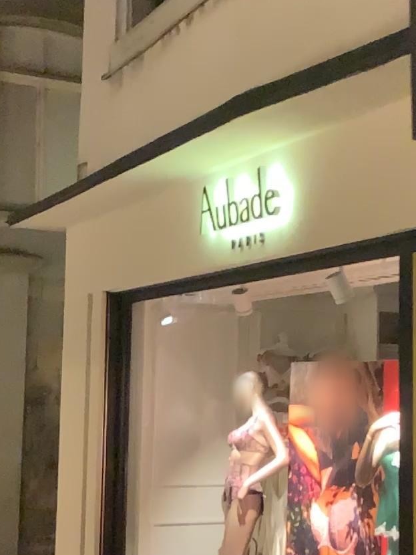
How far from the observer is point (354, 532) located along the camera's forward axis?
455 centimetres

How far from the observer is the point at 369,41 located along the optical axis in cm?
387

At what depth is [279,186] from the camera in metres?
4.64

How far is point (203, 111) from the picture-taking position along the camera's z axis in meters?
4.60

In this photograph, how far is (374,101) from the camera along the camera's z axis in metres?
3.79

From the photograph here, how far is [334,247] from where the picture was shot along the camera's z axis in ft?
13.8
